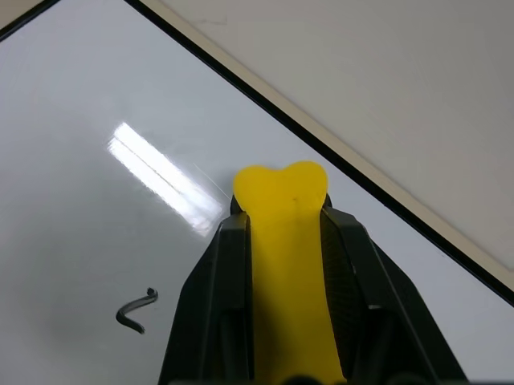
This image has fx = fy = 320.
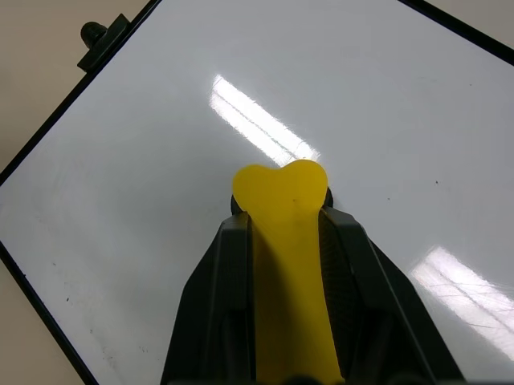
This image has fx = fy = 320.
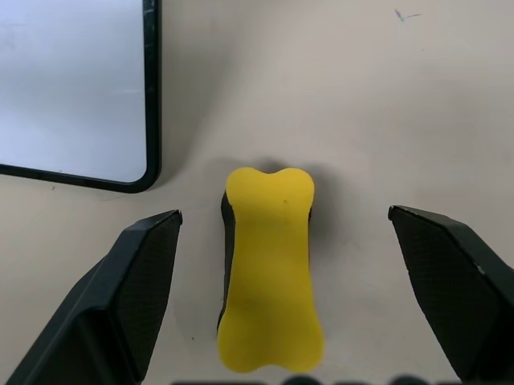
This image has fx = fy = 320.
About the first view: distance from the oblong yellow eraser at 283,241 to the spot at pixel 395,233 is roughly 4.6 centimetres
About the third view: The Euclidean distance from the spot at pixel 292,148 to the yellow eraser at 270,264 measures 5.1 centimetres.
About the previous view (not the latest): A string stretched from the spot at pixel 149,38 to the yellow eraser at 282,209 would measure 11.0 centimetres.
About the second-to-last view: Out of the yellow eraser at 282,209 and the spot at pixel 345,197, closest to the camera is the yellow eraser at 282,209.
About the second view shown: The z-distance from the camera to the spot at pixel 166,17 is 15.0 centimetres.
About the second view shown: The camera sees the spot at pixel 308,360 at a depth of 8.6 centimetres.
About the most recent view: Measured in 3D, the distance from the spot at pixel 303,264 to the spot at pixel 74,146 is 10.1 centimetres.
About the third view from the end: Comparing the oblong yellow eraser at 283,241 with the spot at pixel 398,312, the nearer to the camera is the spot at pixel 398,312.
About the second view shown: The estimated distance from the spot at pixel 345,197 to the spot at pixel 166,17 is 11.8 centimetres.
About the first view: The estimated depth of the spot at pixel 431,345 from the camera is 5.9 centimetres.
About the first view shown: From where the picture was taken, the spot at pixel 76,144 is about 12.1 centimetres away.
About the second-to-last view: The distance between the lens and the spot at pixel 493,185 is 11.0 centimetres.
